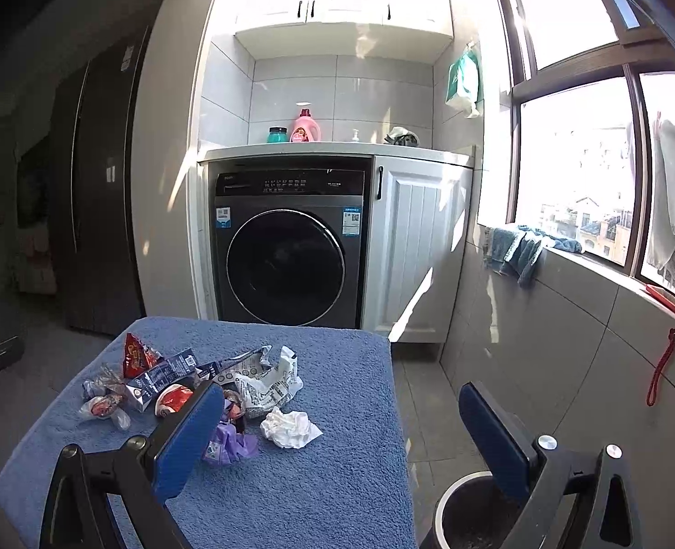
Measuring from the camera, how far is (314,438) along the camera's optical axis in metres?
0.309

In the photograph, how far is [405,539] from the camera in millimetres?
173

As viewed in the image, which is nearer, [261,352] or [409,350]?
[261,352]

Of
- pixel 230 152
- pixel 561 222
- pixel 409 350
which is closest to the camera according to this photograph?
pixel 561 222

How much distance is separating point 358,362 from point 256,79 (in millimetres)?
1794

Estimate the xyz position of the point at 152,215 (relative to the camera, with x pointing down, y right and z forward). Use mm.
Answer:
(-269, -777, 978)

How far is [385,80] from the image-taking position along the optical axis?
1.411 m

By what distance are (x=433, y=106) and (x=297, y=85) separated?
83.8 centimetres

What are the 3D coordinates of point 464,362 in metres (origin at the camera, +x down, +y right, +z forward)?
(0.343, 0.506, 0.997)

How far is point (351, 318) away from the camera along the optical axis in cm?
115.7

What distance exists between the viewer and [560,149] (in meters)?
0.619

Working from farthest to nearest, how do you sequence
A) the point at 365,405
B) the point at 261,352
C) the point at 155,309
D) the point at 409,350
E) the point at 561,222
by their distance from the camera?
1. the point at 409,350
2. the point at 155,309
3. the point at 561,222
4. the point at 261,352
5. the point at 365,405

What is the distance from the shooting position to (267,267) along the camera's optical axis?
1.089 m

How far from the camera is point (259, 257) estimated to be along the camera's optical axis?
1.078m

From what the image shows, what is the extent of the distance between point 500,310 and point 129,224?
155.0 cm

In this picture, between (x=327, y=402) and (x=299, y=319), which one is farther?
(x=299, y=319)

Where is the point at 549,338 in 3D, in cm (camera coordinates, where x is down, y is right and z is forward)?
(14.0, 50.9, 51.9)

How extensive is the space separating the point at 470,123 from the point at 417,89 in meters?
0.684

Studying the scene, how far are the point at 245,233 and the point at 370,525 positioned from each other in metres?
1.028

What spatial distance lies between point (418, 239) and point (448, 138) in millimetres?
635

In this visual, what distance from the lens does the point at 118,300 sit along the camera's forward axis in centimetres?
116.0

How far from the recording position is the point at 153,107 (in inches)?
32.69

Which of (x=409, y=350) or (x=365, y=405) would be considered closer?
(x=365, y=405)
